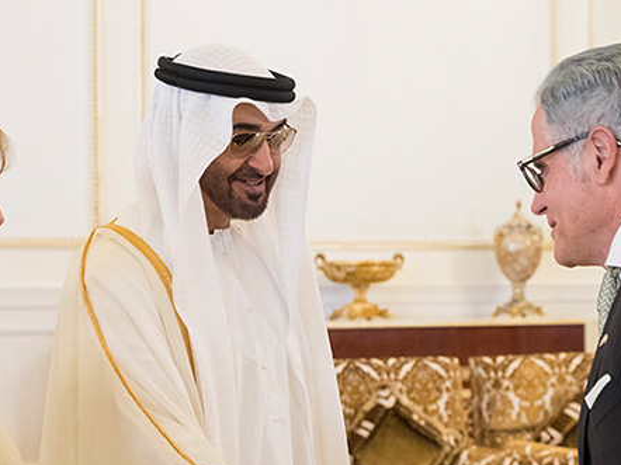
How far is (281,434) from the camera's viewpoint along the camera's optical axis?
2598 mm

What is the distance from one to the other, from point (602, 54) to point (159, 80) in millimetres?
1195

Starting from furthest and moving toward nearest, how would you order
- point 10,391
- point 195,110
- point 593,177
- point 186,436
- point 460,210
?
point 460,210, point 10,391, point 195,110, point 186,436, point 593,177

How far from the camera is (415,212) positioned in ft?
22.7

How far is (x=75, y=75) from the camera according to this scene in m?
6.18

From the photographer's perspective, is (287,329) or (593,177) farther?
(287,329)

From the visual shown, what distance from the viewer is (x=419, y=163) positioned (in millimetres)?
6971

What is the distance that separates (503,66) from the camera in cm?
719

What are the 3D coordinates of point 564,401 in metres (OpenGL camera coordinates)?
(1.37, -0.91, -6.34)

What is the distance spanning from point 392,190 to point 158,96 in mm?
4232

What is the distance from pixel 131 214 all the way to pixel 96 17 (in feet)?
12.3

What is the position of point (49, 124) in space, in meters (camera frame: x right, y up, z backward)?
(-1.35, 0.56, -6.11)

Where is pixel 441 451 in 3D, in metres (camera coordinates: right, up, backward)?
(0.65, -1.08, -5.76)

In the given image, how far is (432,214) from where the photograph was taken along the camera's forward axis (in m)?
6.96

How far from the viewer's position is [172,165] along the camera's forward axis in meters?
2.68

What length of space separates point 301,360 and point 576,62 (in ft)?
3.58

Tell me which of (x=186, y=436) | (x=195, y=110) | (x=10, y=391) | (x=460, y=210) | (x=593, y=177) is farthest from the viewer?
(x=460, y=210)

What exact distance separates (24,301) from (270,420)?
11.9 feet

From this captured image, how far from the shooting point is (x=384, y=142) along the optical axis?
6899 millimetres

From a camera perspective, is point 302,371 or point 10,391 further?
point 10,391

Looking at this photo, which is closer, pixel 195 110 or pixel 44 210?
pixel 195 110

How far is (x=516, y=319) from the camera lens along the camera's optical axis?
658 cm

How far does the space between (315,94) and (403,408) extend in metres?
1.97
